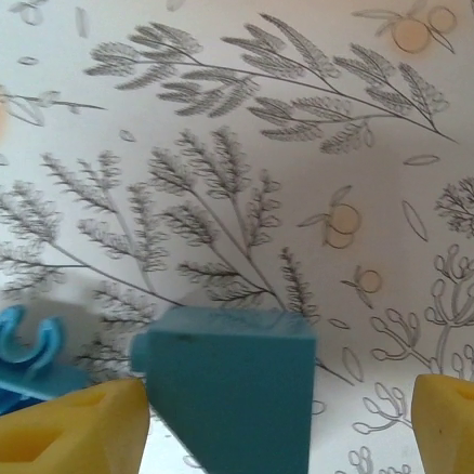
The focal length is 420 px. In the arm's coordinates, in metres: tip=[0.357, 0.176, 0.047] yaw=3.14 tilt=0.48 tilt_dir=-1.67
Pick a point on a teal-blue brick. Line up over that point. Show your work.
Teal-blue brick: pixel (235, 392)
Going straight down, the gripper lands at: (281, 395)
Error right in the image ≈ -0.010 m
Error up in the image ≈ 0.001 m
Image right, in the arm's axes = (cos(yaw), sin(yaw)) = (cos(3.14), sin(3.14)) = (-1.000, 0.002)
Image up, in the arm's axes = (-sin(yaw), cos(yaw)) = (-0.002, -1.000)
Move = error right × image right + error up × image up = -0.010 × (-1.000, 0.002) + 0.001 × (-0.002, -1.000) = (0.010, -0.001) m
New position = tip + move = (0.357, 0.176) + (0.010, -0.001) = (0.367, 0.175) m
Distance to move = √(0.010² + (-0.001)²) = 0.010 m
Lined up before moving (within 0.02 m)? 0.010 < 0.02, so yes
